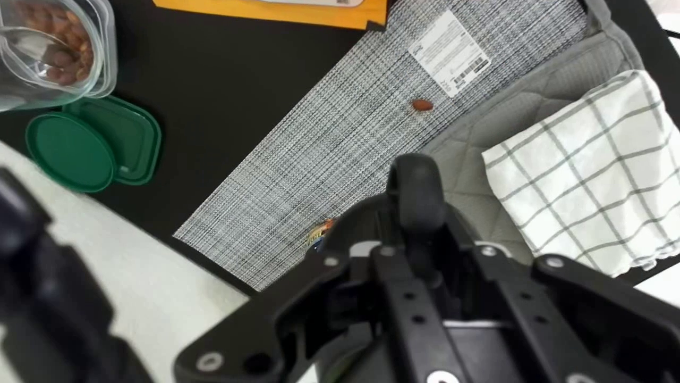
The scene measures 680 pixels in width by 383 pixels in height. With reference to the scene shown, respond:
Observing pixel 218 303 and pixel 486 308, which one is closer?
pixel 486 308

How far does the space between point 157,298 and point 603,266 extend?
518mm

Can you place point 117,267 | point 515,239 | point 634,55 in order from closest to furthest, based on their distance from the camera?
point 634,55 → point 515,239 → point 117,267

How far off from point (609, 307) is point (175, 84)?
36.0cm

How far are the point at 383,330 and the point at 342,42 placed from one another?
28.4 cm

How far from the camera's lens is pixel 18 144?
395 mm

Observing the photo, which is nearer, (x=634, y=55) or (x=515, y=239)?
(x=634, y=55)

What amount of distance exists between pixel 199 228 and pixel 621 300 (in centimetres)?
41.0

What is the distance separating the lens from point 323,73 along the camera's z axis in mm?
344

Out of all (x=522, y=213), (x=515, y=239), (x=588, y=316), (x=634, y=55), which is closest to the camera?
(x=588, y=316)

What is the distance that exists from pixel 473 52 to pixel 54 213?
467 mm

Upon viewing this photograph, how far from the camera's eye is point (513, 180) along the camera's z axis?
35.4 centimetres

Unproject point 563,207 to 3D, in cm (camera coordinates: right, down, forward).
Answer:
(21.5, 1.4, 37.8)

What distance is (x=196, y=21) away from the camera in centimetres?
32.6

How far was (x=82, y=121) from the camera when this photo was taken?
1.230 ft

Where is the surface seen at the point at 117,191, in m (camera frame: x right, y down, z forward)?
(-0.241, -0.001, 0.418)

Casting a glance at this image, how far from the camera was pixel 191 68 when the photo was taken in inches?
13.66

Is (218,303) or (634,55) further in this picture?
(218,303)

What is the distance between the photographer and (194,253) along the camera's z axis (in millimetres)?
458

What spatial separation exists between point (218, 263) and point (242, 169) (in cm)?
13.4

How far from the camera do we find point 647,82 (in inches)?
12.03

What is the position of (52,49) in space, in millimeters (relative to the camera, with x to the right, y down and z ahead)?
(-224, -112, 303)

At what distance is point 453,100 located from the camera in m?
0.351
